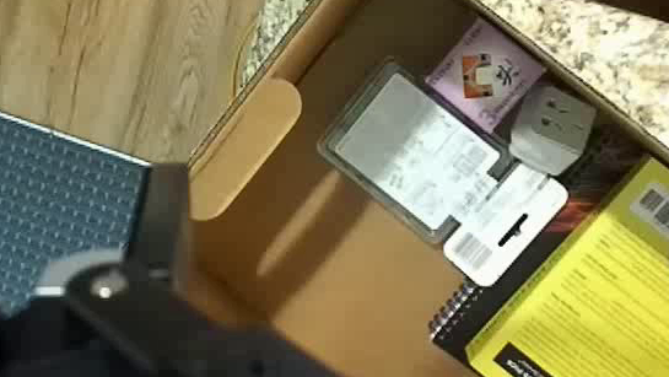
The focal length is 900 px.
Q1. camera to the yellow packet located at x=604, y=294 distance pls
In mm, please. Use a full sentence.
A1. The range from the camera to the yellow packet located at x=604, y=294 is 694 millimeters.

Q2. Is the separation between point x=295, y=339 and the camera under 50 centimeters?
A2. No

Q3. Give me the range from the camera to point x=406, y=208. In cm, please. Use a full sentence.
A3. Point x=406, y=208 appears at a camera distance of 71.9 centimeters.

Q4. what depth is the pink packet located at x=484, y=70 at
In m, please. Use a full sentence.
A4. From the viewpoint of this photo, the pink packet located at x=484, y=70 is 0.647 meters away.

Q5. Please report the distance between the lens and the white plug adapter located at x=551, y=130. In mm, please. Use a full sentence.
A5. The distance between the lens and the white plug adapter located at x=551, y=130 is 662 millimeters.

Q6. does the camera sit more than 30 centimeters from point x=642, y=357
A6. Yes

